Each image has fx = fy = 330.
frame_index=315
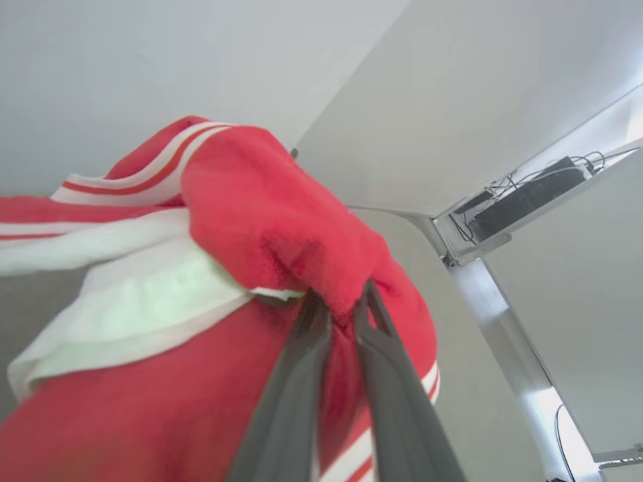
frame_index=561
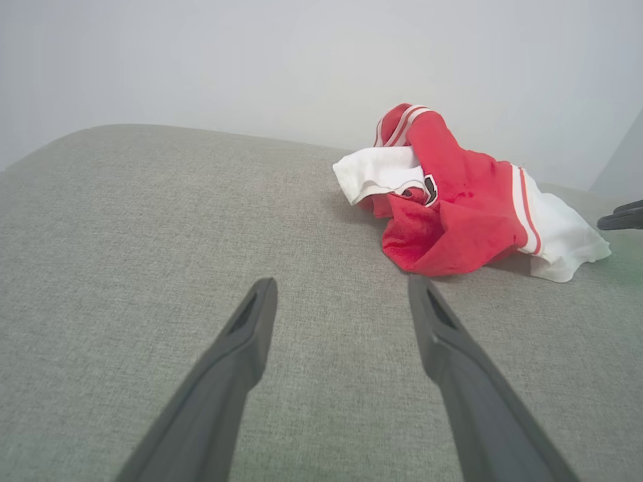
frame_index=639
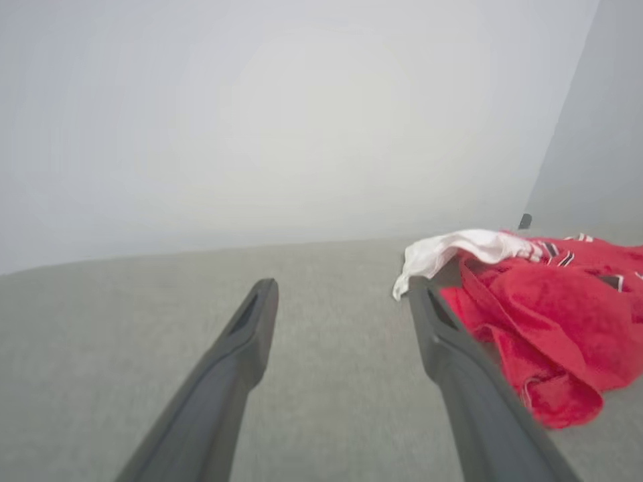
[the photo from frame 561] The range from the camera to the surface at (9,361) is 192 millimeters.
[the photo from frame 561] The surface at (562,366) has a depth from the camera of 204 millimeters.
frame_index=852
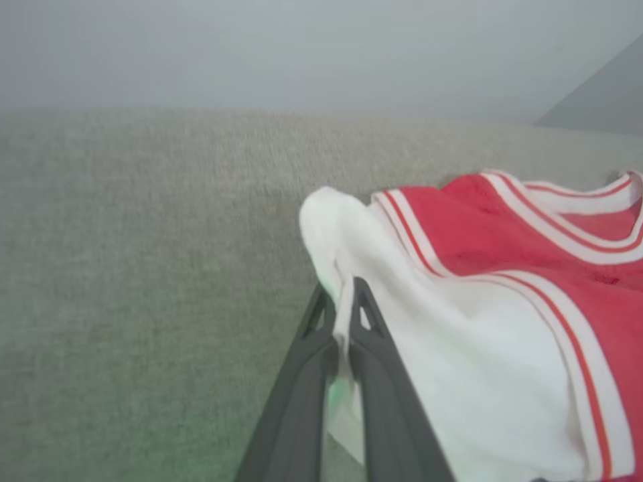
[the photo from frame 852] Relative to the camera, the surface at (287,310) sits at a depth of 143 millimeters.
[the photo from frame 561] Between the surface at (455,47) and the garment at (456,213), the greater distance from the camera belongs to the surface at (455,47).
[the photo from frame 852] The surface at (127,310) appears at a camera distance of 131 millimeters.
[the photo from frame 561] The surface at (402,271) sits 253 millimeters from the camera.
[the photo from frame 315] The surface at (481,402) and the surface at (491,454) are 64 millimeters apart.
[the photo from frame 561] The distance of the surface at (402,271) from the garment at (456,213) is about 62 millimeters.
